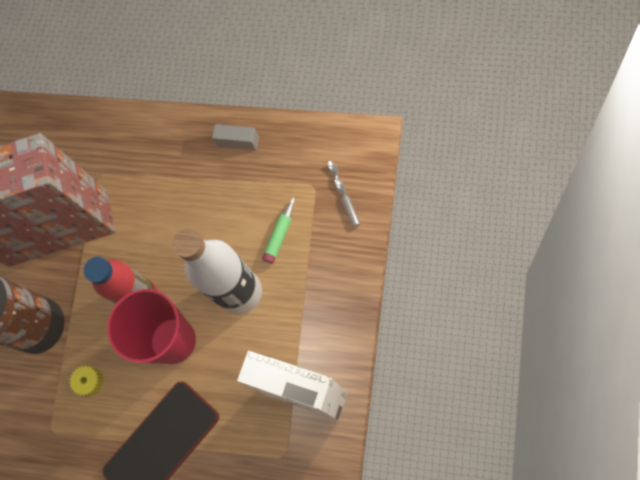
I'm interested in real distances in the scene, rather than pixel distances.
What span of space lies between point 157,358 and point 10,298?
0.606 feet

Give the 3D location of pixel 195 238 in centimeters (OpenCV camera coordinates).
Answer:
(-12.6, -0.2, 81.6)

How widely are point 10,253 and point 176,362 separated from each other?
26.5 centimetres

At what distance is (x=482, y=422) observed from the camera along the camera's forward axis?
1753 mm

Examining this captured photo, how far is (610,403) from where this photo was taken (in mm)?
786

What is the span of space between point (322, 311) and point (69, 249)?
35.8 centimetres

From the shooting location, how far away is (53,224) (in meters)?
1.001

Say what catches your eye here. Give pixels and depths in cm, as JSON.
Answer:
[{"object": "block", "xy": [235, 137], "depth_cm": 106.6}]

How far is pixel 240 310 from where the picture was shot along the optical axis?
100.6 cm

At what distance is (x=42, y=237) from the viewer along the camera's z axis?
1028 millimetres

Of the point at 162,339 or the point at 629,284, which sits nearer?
the point at 629,284

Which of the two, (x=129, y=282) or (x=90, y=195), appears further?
(x=90, y=195)

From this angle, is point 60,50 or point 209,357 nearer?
point 209,357

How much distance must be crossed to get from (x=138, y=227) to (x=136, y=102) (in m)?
0.187

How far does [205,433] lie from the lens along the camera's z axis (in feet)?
3.226

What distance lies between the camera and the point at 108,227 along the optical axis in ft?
3.469

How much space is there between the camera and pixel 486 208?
1.885m

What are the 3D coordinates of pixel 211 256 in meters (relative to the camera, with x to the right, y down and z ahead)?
(-0.115, 0.017, 0.853)
